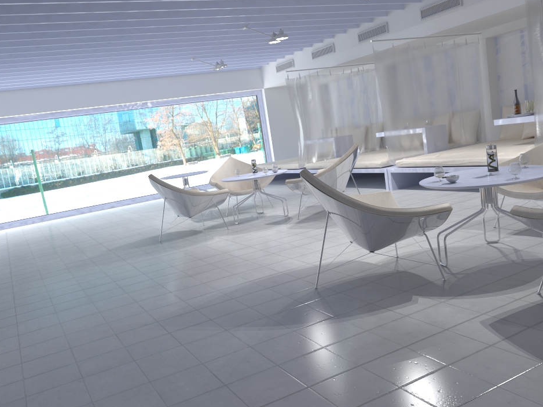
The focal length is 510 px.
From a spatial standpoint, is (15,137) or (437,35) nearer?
(437,35)

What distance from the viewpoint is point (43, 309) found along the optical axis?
369 centimetres

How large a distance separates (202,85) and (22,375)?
899 centimetres

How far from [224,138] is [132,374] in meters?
11.0

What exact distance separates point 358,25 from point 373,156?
7.16 feet

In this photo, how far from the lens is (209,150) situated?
12.9 meters

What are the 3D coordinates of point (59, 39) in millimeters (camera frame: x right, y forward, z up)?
(-2599, 6301, 2019)

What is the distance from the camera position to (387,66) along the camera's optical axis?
682cm

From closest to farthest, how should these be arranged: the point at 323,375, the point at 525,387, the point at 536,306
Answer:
the point at 525,387 → the point at 323,375 → the point at 536,306

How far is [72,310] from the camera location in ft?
11.6

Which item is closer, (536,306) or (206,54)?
(536,306)

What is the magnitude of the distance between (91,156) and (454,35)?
26.3ft

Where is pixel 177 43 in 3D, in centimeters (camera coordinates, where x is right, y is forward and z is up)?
(-134, 735, 229)

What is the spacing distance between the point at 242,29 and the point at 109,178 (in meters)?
5.81

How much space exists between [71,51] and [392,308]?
6.07 m

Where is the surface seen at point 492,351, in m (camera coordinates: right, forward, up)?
(0.90, 2.09, -0.60)

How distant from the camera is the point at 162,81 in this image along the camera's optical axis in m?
10.5

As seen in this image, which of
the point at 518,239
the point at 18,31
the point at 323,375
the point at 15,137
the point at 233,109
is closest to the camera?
the point at 323,375

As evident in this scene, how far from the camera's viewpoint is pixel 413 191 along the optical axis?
21.6 feet

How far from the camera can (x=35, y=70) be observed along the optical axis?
306 inches

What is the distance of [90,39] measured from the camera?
255 inches

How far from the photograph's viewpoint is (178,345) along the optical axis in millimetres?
2640

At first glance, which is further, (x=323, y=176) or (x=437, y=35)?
(x=437, y=35)
